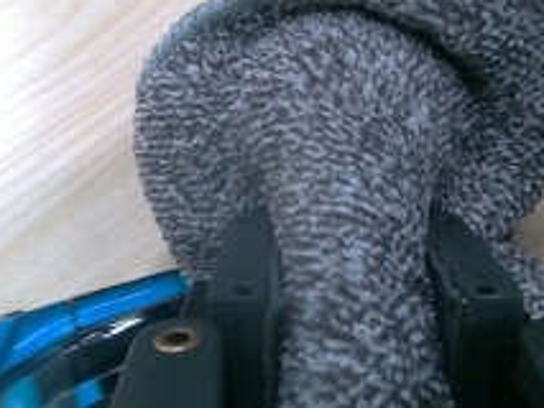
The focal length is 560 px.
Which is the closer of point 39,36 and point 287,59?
point 287,59

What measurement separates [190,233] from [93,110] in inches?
4.24

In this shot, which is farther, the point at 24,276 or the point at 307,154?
the point at 24,276

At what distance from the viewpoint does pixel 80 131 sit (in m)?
0.192

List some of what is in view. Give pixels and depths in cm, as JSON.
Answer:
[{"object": "cloth", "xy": [361, 151], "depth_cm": 8.5}]

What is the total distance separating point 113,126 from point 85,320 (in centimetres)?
9.7

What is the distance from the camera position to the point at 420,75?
93mm

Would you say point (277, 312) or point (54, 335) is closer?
point (277, 312)

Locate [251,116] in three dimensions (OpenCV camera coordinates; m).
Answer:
(-0.003, -0.015, 0.096)

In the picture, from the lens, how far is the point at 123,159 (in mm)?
186

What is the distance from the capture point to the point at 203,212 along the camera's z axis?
0.107 meters

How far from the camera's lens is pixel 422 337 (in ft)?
0.237

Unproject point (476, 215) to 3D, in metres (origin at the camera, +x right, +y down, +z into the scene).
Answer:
(0.037, 0.002, 0.100)

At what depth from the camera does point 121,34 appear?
0.227 meters

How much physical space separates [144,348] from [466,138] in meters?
0.066

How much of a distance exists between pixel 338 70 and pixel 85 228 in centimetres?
10.5

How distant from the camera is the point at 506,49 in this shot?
94 mm

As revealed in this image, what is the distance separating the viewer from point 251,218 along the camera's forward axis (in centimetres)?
9.3
